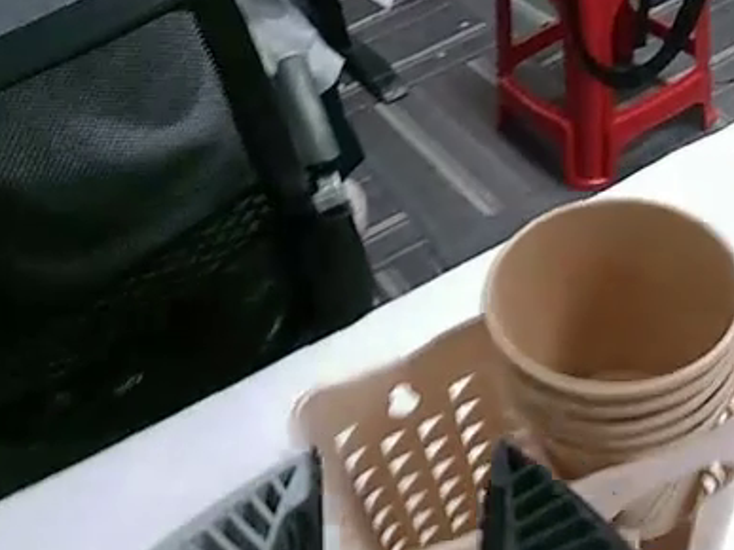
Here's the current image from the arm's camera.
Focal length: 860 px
1. How far apart are the spot at pixel (105,211) and the spot at pixel (719,55) in real space, point to point in metres? A rough figure will do.
About 1.46 m.
2. Which one is closer to the lens, the spot at pixel (437,300) or the spot at pixel (63,133), in this image?
The spot at pixel (437,300).
3. Let me know the depth of the spot at pixel (691,433). Give it in metres. A rough figure will do.
About 0.25 m.
4. Let me know how far beyond the spot at pixel (226,480) the spot at pixel (719,55) sits along the viewing direction. Give it in metres. A rough figure will do.
About 1.28 m.
5. Which is the more distant of the spot at pixel (568,528) and the spot at pixel (105,211)?
The spot at pixel (105,211).
